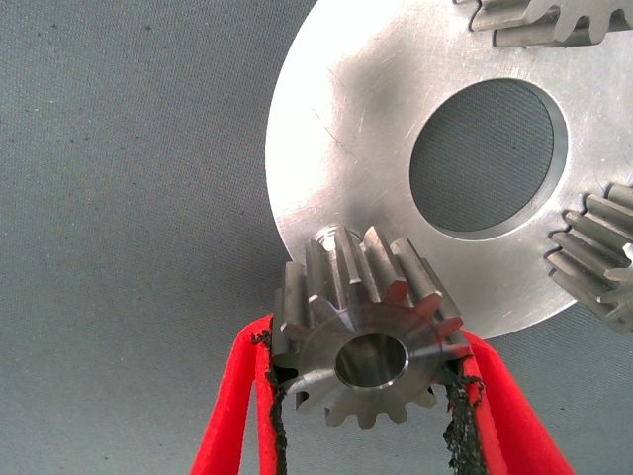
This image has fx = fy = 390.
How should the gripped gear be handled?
Hold it firmly and avoid knocking its teeth against other metal.
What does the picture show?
A red gripper holds a metal gear over a round metal plate with a central hole, with more gears at the right edge, on a dark grey surface.
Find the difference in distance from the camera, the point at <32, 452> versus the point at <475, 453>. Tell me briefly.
My estimate is 101 mm.
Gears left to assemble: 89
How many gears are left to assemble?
89 gears
